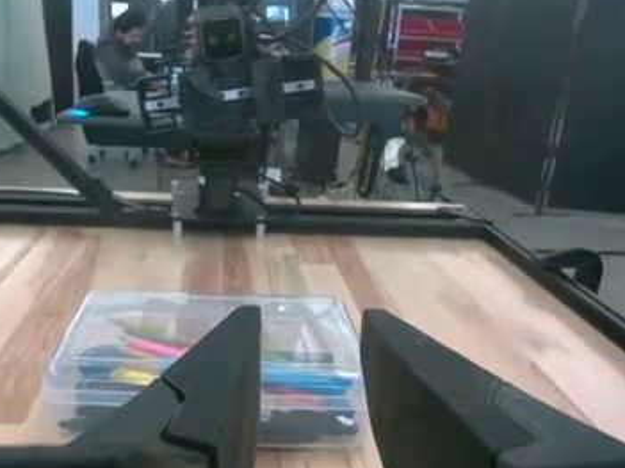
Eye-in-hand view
[request] Looking at the image, how far left or right of the fingertips is the yellow marker seen at x=127, y=378? [meters] Reply in plain English.
[reply] Best guess: 0.095 m left.
[request] What's the distance from my viewpoint to the yellow marker seen at x=127, y=378? [meters] Reply in plain English.
[reply] 0.371 m.
[request] Should the gripper go up or down in the onboard camera view so it's aimed squarely at the yellow marker seen at x=127, y=378? Reply in plain English.
[reply] Looks like down.
